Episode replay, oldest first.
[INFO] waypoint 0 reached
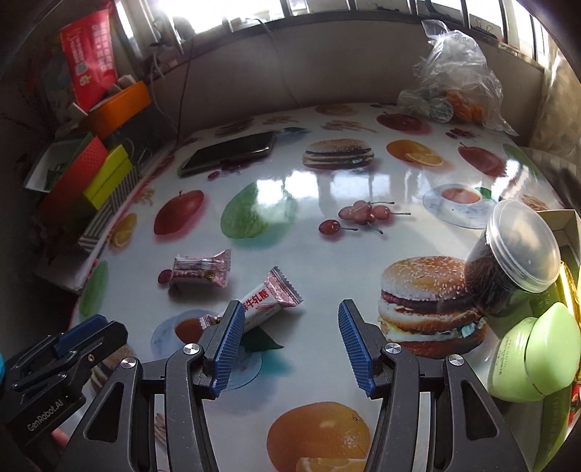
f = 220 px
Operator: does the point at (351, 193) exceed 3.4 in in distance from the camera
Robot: yes
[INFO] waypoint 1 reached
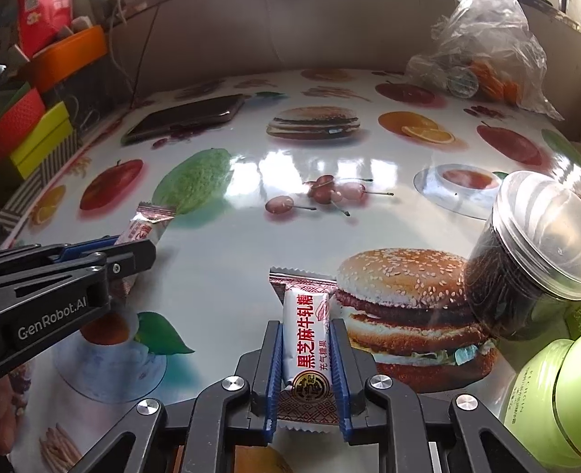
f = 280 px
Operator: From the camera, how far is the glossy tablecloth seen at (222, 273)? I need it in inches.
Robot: Close to 6 in.
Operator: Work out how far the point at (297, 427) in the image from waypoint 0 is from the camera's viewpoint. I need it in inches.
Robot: It's roughly 4 in from the lens.
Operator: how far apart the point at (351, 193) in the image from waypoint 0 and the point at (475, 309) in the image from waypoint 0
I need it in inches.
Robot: Around 6 in, point to point.
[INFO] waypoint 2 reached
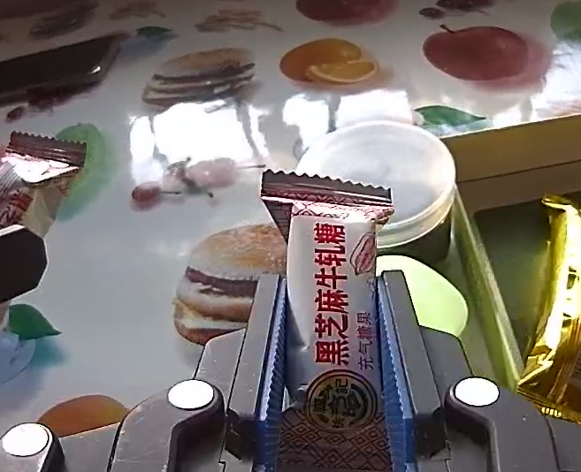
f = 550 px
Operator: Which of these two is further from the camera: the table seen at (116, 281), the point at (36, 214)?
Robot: Probably the table seen at (116, 281).
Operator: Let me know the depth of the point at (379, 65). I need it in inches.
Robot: Roughly 15 in.
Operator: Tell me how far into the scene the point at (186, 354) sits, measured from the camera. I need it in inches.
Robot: 10 in from the camera.
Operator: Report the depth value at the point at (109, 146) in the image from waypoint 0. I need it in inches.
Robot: Close to 13 in.
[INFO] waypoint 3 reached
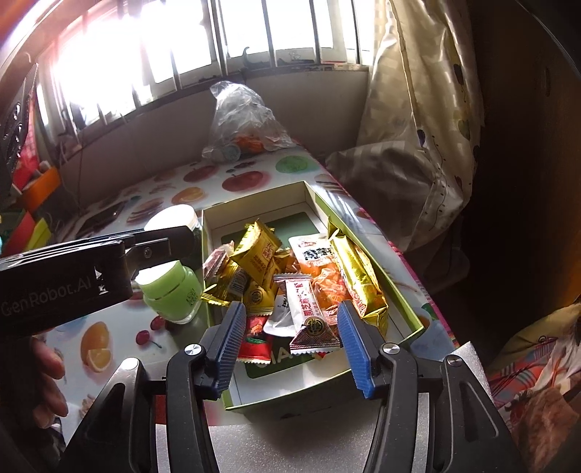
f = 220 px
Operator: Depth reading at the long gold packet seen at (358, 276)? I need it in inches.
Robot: 7 in, roughly.
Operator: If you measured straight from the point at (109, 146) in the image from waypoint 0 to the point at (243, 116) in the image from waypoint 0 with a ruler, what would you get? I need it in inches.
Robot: About 13 in apart.
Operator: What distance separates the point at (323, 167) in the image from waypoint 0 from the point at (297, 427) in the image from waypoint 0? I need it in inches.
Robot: That's roughly 10 in.
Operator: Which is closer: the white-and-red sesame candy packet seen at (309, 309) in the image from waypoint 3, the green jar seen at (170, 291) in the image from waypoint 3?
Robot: The white-and-red sesame candy packet is closest.
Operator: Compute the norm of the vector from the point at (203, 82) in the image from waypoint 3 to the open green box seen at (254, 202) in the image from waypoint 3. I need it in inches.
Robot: My estimate is 19 in.
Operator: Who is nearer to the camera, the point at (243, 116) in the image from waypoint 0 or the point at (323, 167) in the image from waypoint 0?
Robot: The point at (323, 167) in the image from waypoint 0.
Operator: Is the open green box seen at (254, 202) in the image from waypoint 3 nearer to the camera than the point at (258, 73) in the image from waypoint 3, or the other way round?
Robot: Looks like the open green box seen at (254, 202) in the image from waypoint 3.
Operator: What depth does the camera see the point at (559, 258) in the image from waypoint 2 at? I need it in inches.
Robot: 9 in.
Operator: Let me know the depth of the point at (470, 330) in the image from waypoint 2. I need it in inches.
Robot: Maybe 9 in.
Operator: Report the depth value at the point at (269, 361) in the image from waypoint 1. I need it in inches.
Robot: Around 3 in.
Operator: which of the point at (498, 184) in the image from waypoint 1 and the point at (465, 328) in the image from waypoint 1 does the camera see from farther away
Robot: It's the point at (498, 184) in the image from waypoint 1.
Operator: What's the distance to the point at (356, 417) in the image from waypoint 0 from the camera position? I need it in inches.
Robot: 4 in, roughly.
